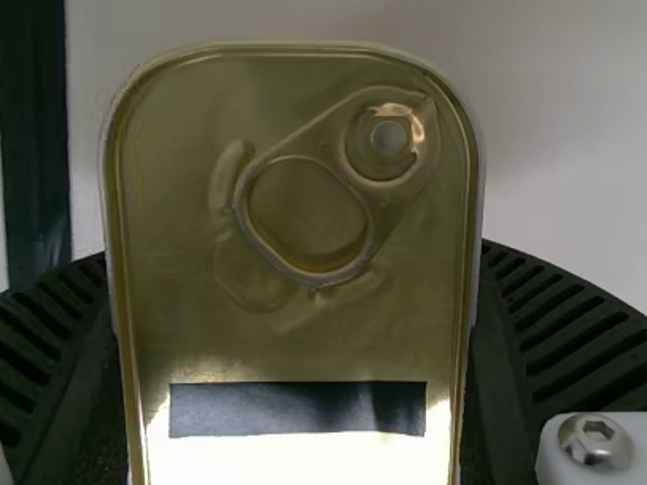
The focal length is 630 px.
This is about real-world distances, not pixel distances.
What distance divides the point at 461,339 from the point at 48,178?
0.403 ft

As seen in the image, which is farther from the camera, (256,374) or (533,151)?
(533,151)

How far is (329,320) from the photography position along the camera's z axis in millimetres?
93

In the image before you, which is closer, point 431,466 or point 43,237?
point 431,466

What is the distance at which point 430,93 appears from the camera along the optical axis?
86 millimetres

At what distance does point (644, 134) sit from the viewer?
0.524 feet

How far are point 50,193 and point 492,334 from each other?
127mm

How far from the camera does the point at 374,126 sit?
0.087m

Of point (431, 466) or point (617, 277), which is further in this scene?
point (617, 277)

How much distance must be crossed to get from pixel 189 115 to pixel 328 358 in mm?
41

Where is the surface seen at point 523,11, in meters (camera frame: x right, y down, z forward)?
(0.051, -0.058, 0.153)

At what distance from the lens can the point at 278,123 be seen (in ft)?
0.287

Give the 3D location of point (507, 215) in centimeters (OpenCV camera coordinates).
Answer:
(5.0, -0.7, 16.6)

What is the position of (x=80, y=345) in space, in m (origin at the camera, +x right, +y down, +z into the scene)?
(-0.034, 0.015, 0.090)

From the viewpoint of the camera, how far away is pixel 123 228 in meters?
0.091

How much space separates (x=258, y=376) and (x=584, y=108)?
114 millimetres

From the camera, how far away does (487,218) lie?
0.167m

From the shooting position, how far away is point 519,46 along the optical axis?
0.510 ft

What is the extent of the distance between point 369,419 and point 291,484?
0.64 inches

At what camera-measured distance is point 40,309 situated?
9.6 cm

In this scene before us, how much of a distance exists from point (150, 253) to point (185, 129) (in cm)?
1.9
